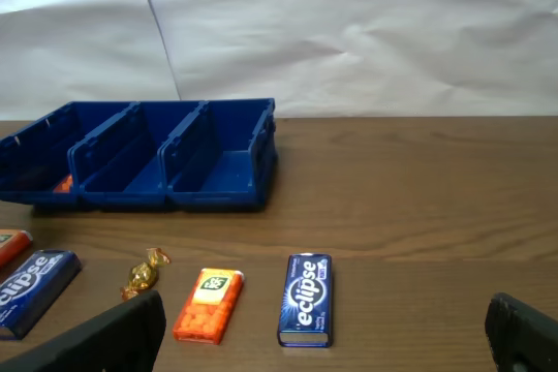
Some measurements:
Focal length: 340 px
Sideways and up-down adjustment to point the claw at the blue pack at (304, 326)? Left by 20 millimetres, down by 133 millimetres
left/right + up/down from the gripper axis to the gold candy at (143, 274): Left by 173 millimetres, down by 141 millimetres
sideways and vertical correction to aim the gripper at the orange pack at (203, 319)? Left by 101 millimetres, down by 141 millimetres
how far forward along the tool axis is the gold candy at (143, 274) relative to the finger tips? 158 millimetres
